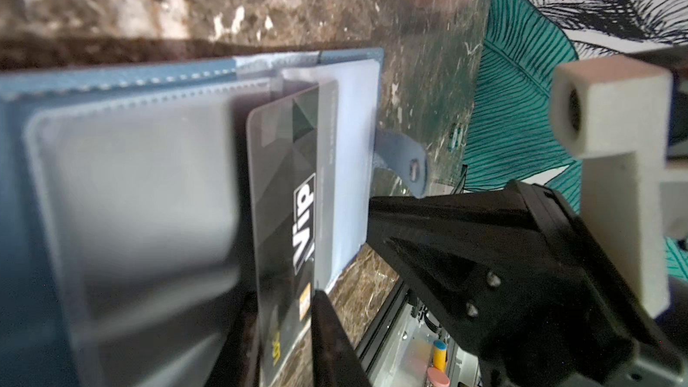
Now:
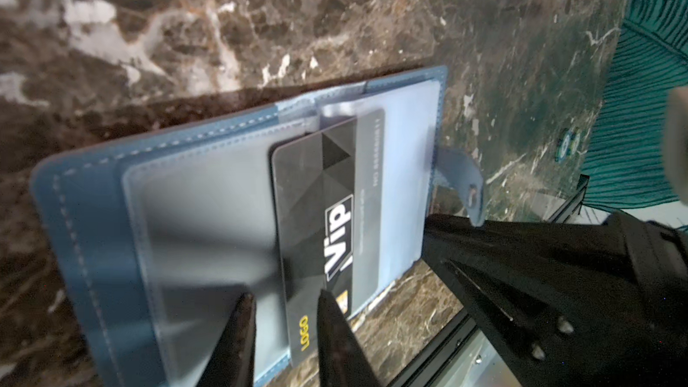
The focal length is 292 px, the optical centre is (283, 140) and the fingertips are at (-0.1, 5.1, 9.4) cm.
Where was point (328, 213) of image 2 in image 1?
[296, 194]
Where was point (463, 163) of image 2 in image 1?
[402, 141]
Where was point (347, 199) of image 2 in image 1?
[311, 178]
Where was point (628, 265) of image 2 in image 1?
[530, 218]
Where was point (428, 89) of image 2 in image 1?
[371, 69]
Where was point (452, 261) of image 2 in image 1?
[393, 240]
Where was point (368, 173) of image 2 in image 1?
[326, 150]
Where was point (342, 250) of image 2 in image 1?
[306, 238]
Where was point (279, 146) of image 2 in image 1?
[253, 108]
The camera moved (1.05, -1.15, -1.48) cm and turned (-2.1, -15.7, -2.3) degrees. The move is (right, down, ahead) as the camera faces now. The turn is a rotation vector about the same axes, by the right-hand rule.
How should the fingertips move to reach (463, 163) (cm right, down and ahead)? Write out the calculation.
Match in image 1: (402, 141)
Lens distortion: small
With the camera's turn undone = (402, 141) rotated by (2.1, 15.7, 2.3) degrees = (510, 137)
Shift in x = 510 - 463 = 47 px
Pixels from centre = 510 - 283 = 227 px
Depth = (focal length * move right - pixels from centre * move ahead) / shift = (292 * 1.05 - 227 * (-1.48)) / 47 = (306.6 - (-335.96)) / 47 = 642.56 / 47 = 13.7 cm
Right of the camera = (x - centre x) * depth / focal length = (463 - 283) * 13.7 / 292 = 8.4 cm
Down from the camera = (y - centre y) * depth / focal length = (163 - 140) * 13.7 / 292 = 1.1 cm
Offset = (right, down, depth) - fingertips = (8.4, 1.1, 13.7) - (-0.1, 5.1, 9.4) = (8.5, -4.0, 4.3) cm
If I closed now, would that point be between the fingertips? no
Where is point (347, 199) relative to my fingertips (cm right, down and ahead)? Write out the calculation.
Match in image 1: (311, 178)
Lens distortion: small
With the camera's turn undone = (311, 178) rotated by (2.1, 15.7, 2.3) degrees = (394, 172)
Shift in x = 394 - 347 = 47 px
Pixels from centre = 394 - 283 = 111 px
Depth = (focal length * move right - pixels from centre * move ahead) / shift = (292 * 1.05 - 111 * (-1.48)) / 47 = (306.6 - (-164.28)) / 47 = 470.88 / 47 = 10.0 cm
Right of the camera = (x - centre x) * depth / focal length = (347 - 283) * 10.0 / 292 = 2.2 cm
Down from the camera = (y - centre y) * depth / focal length = (199 - 140) * 10.0 / 292 = 2.0 cm
Offset = (right, down, depth) - fingertips = (2.2, 2.0, 10.0) - (-0.1, 5.1, 9.4) = (2.3, -3.1, 0.6) cm
If I closed now, would that point be between the fingertips? no
